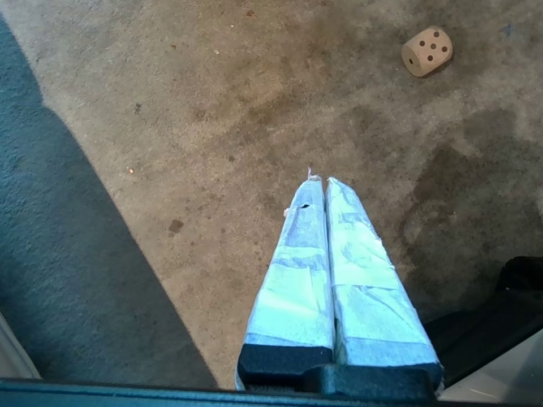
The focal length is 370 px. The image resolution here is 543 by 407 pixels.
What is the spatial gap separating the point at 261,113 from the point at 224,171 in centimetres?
10.5

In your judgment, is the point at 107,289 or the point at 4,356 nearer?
the point at 4,356

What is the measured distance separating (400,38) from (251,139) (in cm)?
26.4

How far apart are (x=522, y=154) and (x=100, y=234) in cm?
66.8

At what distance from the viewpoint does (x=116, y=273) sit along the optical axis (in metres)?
0.61

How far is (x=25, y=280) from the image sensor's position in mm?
623

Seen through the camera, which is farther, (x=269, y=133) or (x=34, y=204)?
(x=34, y=204)

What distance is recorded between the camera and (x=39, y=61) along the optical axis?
57.5 cm

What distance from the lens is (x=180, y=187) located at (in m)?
0.58

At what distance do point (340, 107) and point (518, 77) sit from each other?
264 mm

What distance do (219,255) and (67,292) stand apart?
266 mm

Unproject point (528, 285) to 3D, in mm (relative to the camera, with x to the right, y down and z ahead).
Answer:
(344, 109, 470)

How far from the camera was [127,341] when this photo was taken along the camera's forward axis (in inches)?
24.55

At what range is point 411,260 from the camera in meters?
0.57

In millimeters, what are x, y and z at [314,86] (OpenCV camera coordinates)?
(64, -174, 546)

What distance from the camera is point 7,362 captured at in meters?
0.45

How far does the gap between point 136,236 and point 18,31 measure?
35.5cm

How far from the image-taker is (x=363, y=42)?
0.53m

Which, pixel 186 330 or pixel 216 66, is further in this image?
pixel 186 330

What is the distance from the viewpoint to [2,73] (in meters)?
0.58

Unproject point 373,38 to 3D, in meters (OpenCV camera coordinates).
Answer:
(0.149, -0.240, 0.530)

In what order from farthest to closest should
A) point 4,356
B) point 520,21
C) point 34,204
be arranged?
point 34,204, point 520,21, point 4,356

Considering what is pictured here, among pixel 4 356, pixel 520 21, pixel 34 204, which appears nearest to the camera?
pixel 4 356
